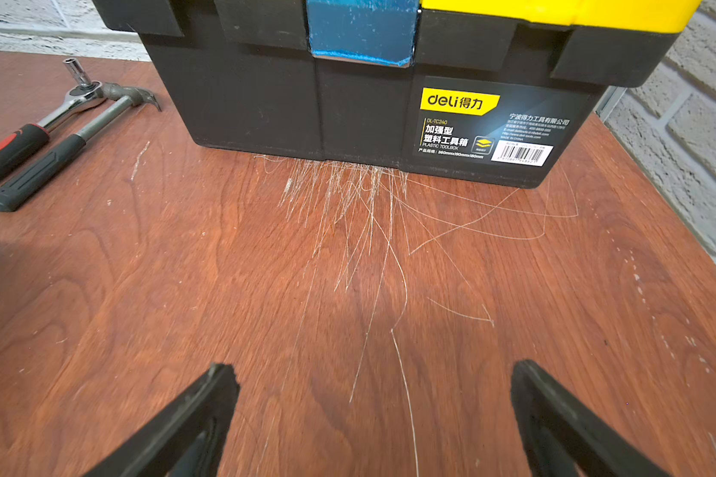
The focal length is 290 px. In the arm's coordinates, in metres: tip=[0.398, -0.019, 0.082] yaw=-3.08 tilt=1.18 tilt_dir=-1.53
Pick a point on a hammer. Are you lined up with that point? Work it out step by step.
Hammer: pixel (129, 100)
Spot straight below the gripper: (373, 419)
Gap right in the picture: about -0.256 m
Gap up in the picture: about 0.250 m
Picture right, in the arm's axes = (cos(yaw), sin(yaw)) = (cos(-3.08), sin(-3.08)) = (-0.998, -0.062)
Picture up, in the arm's axes = (-sin(yaw), cos(yaw)) = (0.062, -0.998)
Move = gap right * picture right + gap up * picture up = -0.256 * (-0.998, -0.062) + 0.250 * (0.062, -0.998) = (0.271, -0.234) m
New position = tip + move = (0.398, -0.019) + (0.271, -0.234) = (0.669, -0.253) m
Length of the move = sqrt(0.271^2 + (-0.234)^2) = 0.358 m
Lined up (within 0.02 m)? 0.358 >= 0.02, so no
